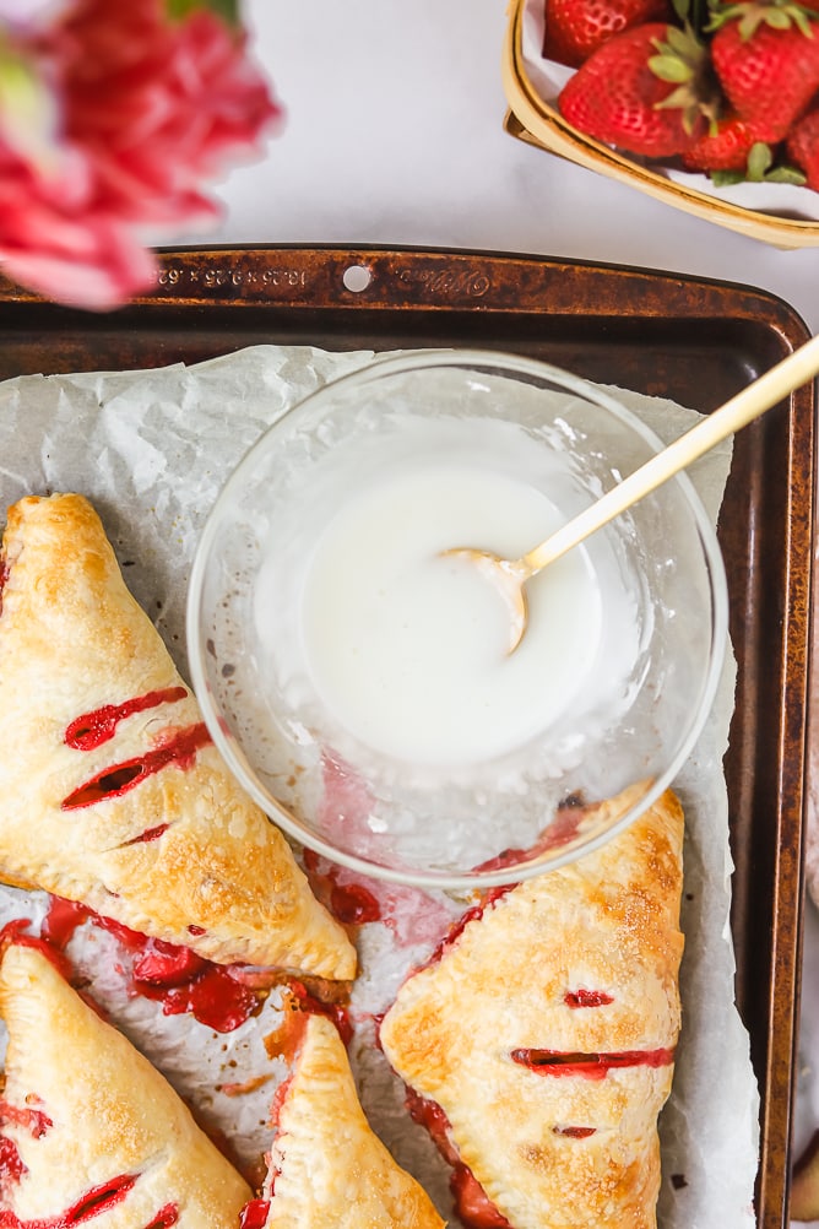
Work out how far the glass mixing bowl at (394,594) is from the camera's viewpoint. Answer in centimeters. -> roughly 43.7 centimetres
I'd like the distance from the camera to the spot at pixel (529,651). Answer in centimeters. -> roughly 44.0 centimetres
Which of these is closer to the viewer: the strawberry at (641,91) or the spot at pixel (441,233)? -> the strawberry at (641,91)
What is the depth value of the clear glass bowl rim at (369,378)? Answer in centimeters. -> roughly 43.8 centimetres
what's the real distance the spot at pixel (564,981) to the glass mixing bowl at (394,594)
Answer in centimeters. -> roughly 11.9 centimetres
